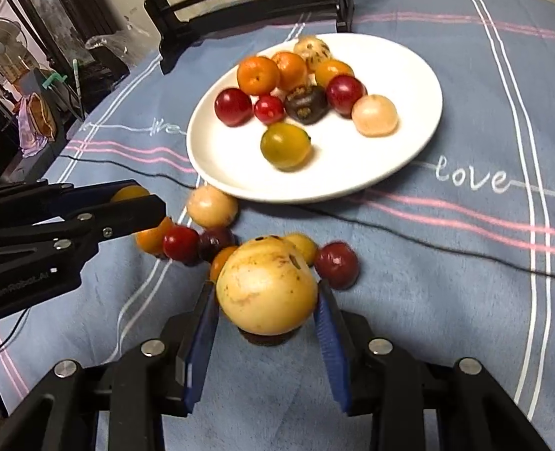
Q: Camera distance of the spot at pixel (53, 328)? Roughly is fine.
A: It's 26cm away.
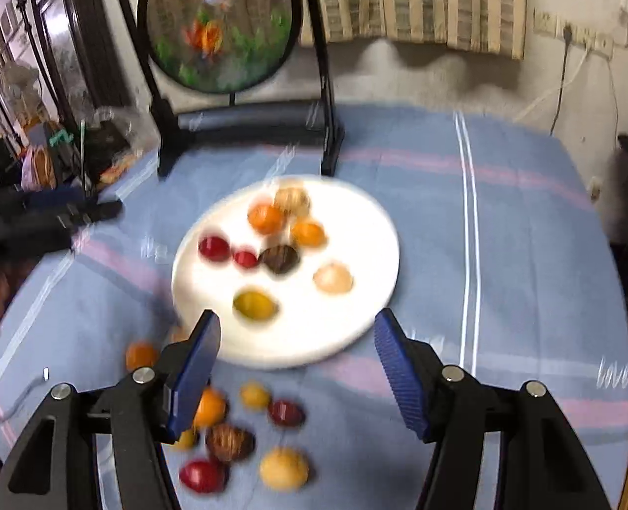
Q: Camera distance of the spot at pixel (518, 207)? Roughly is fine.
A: It's 34cm away.
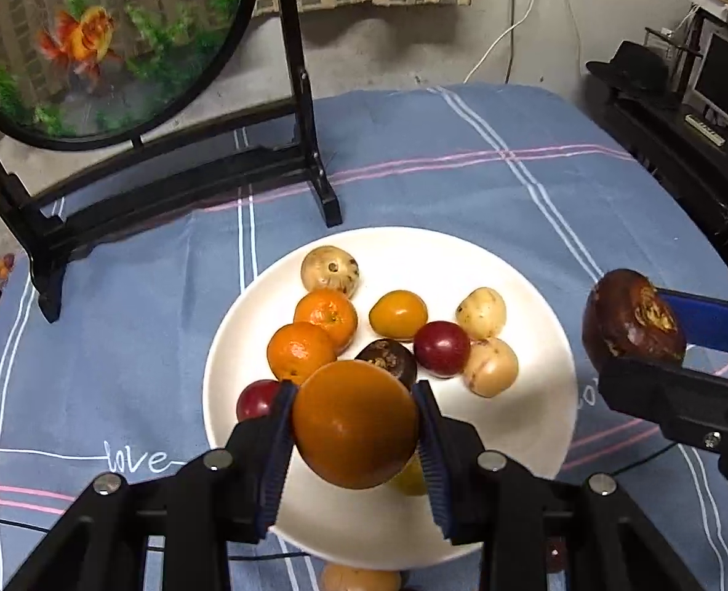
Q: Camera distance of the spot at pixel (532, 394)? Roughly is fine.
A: It's 24cm away.
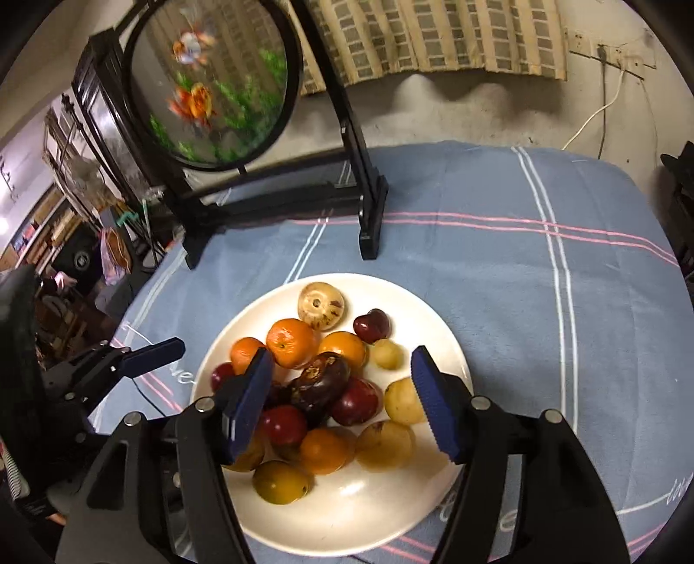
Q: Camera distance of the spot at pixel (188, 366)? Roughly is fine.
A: It's 28cm away.
